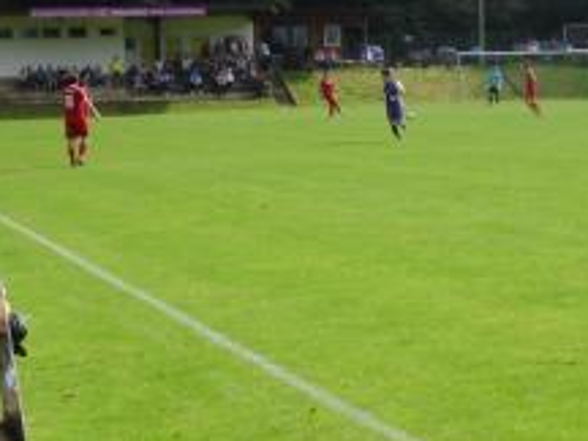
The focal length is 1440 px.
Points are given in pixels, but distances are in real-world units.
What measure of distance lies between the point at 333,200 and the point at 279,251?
5.02m

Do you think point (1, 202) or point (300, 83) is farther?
point (300, 83)

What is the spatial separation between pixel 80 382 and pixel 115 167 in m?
18.4

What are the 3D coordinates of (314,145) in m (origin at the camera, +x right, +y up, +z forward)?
(0.47, 1.68, 32.65)

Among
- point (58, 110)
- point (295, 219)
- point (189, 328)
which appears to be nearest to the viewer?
point (189, 328)

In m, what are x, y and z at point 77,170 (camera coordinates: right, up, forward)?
(-4.05, 0.94, 27.40)

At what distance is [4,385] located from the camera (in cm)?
351

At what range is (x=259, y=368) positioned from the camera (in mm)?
9503

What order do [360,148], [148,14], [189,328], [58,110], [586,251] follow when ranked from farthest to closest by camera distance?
1. [148,14]
2. [58,110]
3. [360,148]
4. [586,251]
5. [189,328]

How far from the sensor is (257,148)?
105 ft

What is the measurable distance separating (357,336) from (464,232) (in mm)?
5538

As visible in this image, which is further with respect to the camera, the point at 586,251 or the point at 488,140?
the point at 488,140

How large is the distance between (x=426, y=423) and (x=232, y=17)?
70.1 m

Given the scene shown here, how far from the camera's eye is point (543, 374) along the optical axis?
8866 mm

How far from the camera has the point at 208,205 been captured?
19726mm

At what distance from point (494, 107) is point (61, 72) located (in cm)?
2346

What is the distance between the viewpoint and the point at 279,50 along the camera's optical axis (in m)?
80.4

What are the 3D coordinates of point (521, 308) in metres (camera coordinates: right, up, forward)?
(1.75, -0.68, 11.00)

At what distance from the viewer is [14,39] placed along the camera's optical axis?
72.4 metres

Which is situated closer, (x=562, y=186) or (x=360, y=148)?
(x=562, y=186)

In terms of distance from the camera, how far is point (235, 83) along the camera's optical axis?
2627 inches

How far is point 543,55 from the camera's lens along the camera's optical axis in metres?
75.3

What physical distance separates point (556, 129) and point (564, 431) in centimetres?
3010
